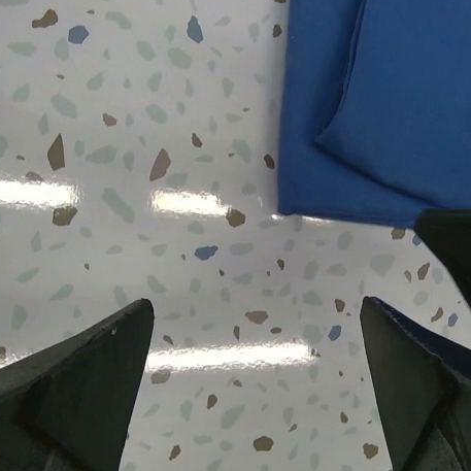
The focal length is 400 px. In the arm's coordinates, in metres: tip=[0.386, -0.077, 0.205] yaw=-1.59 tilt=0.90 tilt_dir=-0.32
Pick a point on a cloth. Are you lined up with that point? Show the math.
Cloth: at (409, 78)
Spot straight below the gripper: (184, 267)
Error right in the picture ≈ 0.179 m
Error up in the picture ≈ 0.160 m
Picture right, in the arm's axes = (cos(yaw), sin(yaw)) = (cos(-1.59), sin(-1.59)) = (-0.019, -1.000)
Picture up, in the arm's axes = (-sin(yaw), cos(yaw)) = (1.000, -0.019)
Move = error right × picture right + error up × picture up = 0.179 × (-0.019, -1.000) + 0.160 × (1.000, -0.019) = (0.157, -0.182) m
Goal = tip + move = (0.386, -0.077) + (0.157, -0.182) = (0.543, -0.259) m
Distance to move = √(0.157² + (-0.182)²) = 0.240 m
Lined up (within 0.02 m)? 0.240 ≥ 0.02, so no
